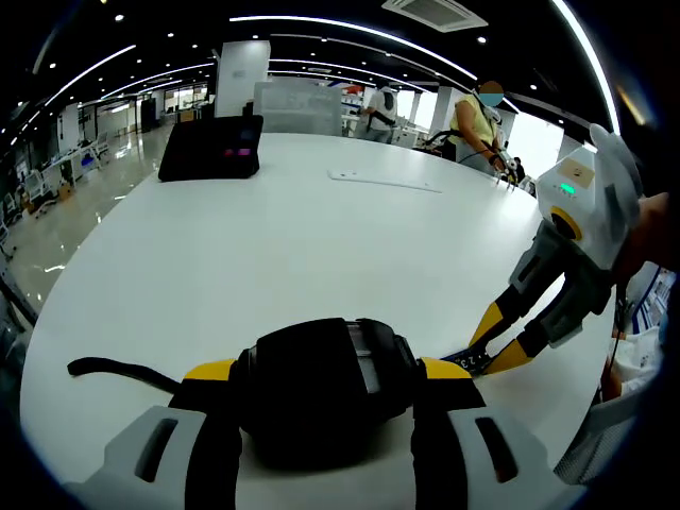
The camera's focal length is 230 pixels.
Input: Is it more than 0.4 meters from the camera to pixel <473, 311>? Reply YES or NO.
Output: NO
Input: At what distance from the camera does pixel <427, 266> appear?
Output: 0.273 meters or so.
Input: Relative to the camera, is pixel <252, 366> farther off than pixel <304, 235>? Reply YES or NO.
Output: NO
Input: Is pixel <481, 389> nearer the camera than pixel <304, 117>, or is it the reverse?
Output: Pixel <481, 389> is the nearer one.
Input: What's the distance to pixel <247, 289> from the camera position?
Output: Its depth is about 0.204 meters.
